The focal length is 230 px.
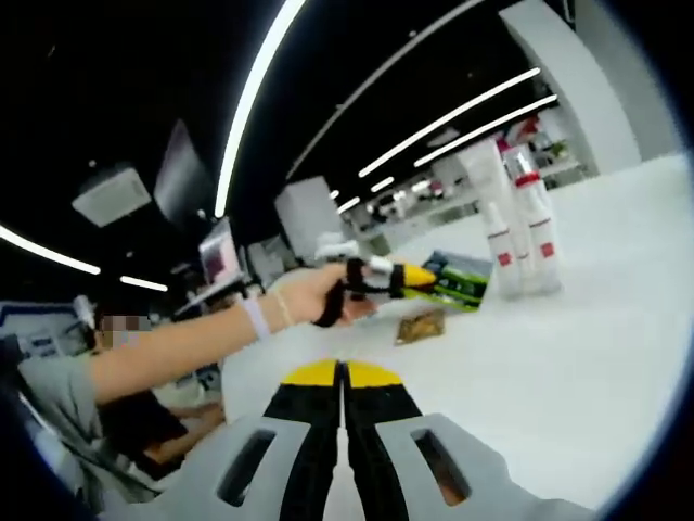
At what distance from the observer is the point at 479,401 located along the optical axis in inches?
4.83

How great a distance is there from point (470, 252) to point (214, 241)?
1.001 meters

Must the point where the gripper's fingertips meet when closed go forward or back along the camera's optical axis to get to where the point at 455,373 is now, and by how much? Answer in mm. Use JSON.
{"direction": "forward", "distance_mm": 37}

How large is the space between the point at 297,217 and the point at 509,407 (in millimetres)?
4571

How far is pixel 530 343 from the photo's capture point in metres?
0.142

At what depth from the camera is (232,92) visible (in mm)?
1760

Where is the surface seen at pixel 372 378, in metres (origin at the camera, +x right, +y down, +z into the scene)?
(0.012, 0.050, 0.088)

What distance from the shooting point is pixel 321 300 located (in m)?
0.307

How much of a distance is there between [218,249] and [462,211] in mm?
2620

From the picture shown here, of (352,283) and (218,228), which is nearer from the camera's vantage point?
(352,283)

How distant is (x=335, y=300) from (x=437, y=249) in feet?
1.573

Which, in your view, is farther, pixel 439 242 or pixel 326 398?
pixel 439 242

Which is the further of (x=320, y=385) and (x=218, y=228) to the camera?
(x=218, y=228)

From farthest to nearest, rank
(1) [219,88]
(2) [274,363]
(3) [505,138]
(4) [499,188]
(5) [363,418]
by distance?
(3) [505,138] → (1) [219,88] → (2) [274,363] → (4) [499,188] → (5) [363,418]

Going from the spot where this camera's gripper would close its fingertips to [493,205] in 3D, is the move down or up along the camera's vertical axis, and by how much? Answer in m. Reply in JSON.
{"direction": "up", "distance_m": 0.117}

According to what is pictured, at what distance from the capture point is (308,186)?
461.6cm

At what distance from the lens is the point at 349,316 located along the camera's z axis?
0.330m

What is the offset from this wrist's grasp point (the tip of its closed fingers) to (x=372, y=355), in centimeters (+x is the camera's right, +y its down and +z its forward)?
(2.4, 6.2, 13.9)

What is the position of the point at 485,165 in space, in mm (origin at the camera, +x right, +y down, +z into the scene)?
(178, -120, 233)

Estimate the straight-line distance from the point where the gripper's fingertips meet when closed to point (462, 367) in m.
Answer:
0.109

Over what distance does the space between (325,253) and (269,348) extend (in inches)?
9.89

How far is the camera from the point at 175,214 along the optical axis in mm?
896

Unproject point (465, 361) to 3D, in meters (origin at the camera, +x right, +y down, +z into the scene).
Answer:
(0.110, 0.092, 0.173)

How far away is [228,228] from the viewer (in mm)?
855

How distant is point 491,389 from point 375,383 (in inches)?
4.59

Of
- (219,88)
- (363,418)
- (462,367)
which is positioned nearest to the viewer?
(363,418)

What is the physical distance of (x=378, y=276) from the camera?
1.041ft
